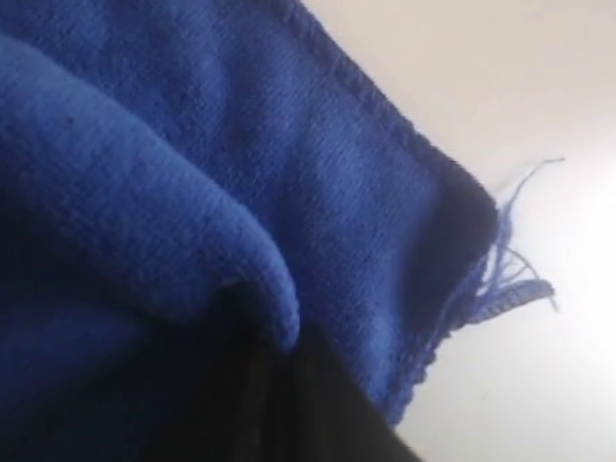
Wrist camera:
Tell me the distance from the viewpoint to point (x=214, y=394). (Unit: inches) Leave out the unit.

3.6

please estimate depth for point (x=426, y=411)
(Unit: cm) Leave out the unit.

15.2

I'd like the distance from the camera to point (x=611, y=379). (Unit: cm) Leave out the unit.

17.8

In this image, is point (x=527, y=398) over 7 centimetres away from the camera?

yes

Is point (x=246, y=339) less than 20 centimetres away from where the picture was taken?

yes

